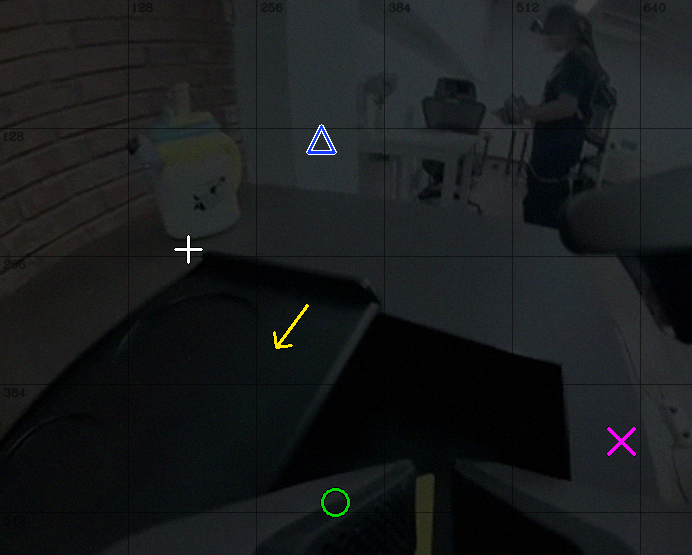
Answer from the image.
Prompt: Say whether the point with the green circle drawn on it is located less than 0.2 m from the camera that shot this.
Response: Yes

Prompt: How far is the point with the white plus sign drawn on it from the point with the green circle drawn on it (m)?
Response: 0.432 m or so.

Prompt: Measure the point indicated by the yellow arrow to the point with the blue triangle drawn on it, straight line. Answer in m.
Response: Roughly 0.995 m.

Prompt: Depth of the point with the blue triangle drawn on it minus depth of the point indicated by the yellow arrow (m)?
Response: Around 0.862 m deeper.

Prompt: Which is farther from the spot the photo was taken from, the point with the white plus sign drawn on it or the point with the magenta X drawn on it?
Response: The more distant is the point with the white plus sign drawn on it.

